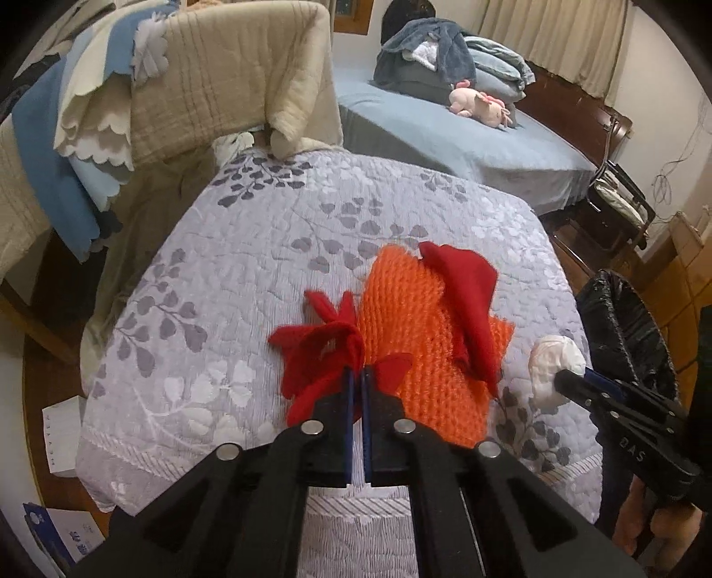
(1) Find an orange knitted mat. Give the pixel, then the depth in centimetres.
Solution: (x=414, y=338), 19 centimeters
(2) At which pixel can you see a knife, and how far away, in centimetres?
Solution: not visible
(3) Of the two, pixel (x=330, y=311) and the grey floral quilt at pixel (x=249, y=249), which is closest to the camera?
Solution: pixel (x=330, y=311)
